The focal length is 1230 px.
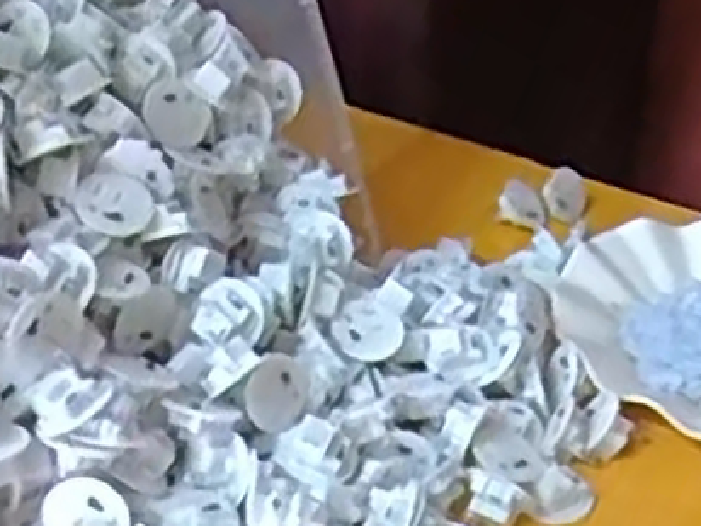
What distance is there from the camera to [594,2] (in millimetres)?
1313

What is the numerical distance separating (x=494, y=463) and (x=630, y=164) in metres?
1.007

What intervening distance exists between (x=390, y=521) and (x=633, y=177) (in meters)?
1.067

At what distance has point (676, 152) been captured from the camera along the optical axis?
4.720 ft

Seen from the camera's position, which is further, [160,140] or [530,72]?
[530,72]

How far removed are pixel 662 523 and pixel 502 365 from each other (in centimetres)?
10.1

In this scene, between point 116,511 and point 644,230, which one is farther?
point 644,230

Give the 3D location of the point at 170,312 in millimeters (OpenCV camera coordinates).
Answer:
(-78, 21, 537)

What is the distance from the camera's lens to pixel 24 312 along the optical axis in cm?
47.2

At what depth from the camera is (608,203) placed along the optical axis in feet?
2.510

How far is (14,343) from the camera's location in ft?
1.548

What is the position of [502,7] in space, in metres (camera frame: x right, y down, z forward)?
(0.168, -0.281, 1.349)

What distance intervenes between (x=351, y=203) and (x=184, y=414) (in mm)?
169

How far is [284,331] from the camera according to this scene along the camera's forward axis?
570mm

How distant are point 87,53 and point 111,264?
111 mm

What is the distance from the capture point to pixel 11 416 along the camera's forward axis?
18.60 inches

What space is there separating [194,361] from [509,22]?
3.043 feet

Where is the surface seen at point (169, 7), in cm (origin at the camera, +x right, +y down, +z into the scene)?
(-8.8, -12.5, 60.9)

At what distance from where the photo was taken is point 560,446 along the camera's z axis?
0.550 metres

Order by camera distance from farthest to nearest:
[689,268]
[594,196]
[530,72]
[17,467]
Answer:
[530,72] > [594,196] > [689,268] > [17,467]

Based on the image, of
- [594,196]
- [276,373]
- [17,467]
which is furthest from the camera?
[594,196]

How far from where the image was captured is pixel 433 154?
81.4 cm

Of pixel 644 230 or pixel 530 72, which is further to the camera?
pixel 530 72
